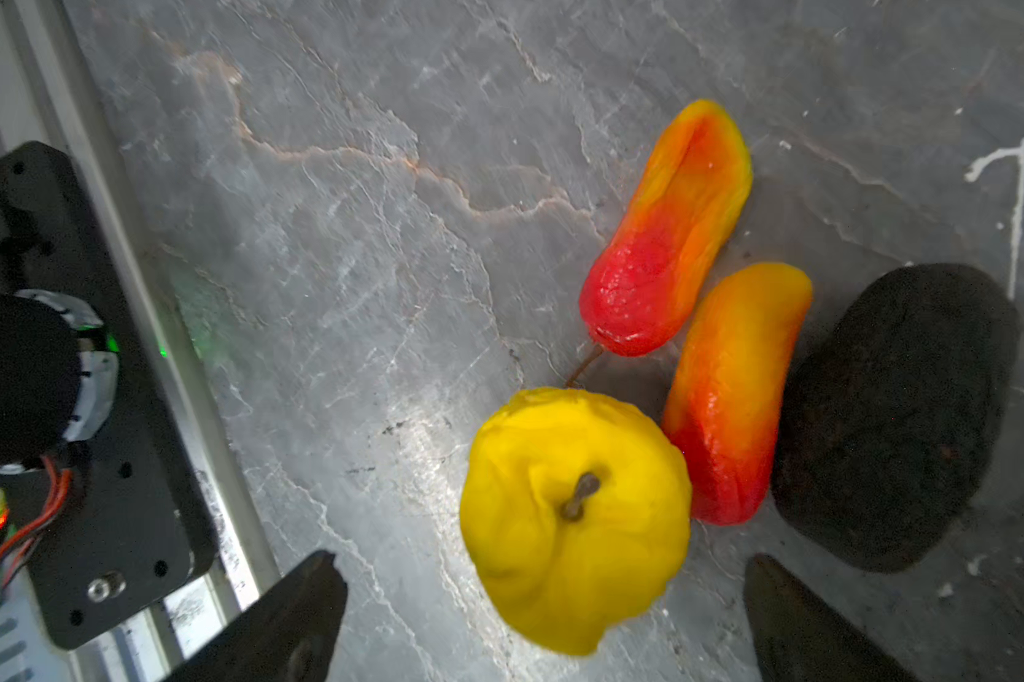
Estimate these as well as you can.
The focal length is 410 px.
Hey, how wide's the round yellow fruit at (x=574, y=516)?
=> Roughly 2.2 in.
